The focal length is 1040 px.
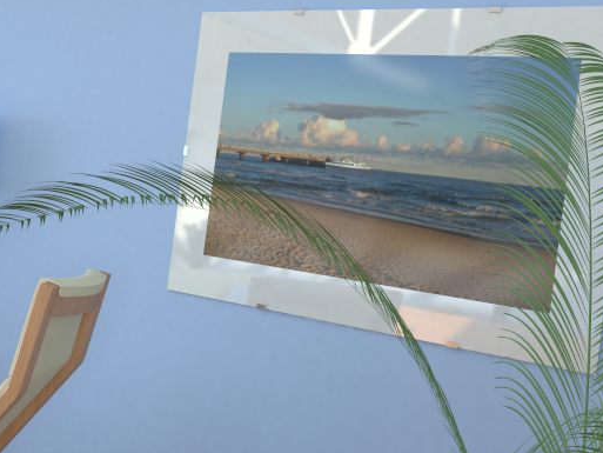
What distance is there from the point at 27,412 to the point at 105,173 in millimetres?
970

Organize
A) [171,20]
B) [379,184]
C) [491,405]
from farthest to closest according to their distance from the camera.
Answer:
[171,20], [379,184], [491,405]

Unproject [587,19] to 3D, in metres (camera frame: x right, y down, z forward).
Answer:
(0.74, -0.54, 2.77)

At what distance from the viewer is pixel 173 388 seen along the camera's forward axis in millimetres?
3446

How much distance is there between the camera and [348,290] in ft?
10.2

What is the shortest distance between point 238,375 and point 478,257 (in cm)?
89

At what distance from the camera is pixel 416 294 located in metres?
2.99

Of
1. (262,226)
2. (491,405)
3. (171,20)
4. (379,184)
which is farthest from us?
(171,20)

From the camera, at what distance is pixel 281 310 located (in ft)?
10.6

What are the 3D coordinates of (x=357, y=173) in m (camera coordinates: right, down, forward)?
(0.16, -0.16, 3.11)

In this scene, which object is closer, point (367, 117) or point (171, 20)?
point (367, 117)

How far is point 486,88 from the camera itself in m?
2.91

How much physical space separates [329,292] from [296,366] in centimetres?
26

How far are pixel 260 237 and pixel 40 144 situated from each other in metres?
1.08

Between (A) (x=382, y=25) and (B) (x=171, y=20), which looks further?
(B) (x=171, y=20)

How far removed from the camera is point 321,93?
3.19m

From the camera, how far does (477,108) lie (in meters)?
2.92

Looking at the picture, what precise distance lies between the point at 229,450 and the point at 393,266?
817mm

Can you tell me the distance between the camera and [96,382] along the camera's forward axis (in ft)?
11.9

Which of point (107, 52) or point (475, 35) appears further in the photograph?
point (107, 52)

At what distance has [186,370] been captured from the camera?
11.2ft

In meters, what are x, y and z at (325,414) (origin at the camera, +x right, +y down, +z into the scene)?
(0.07, 0.56, 3.13)

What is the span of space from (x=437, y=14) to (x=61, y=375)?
1515 mm
